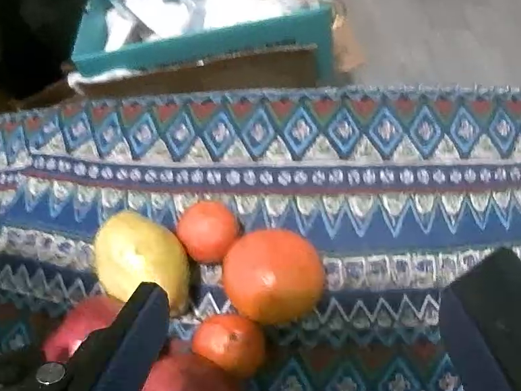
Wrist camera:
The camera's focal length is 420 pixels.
- width of the orange at pixel (274, 274) in scene: 6.5 cm
- the orange at pixel (274, 274)/the teal box closer to camera: the orange
- depth reading for the yellow apple at pixel (136, 250): 24.8 cm
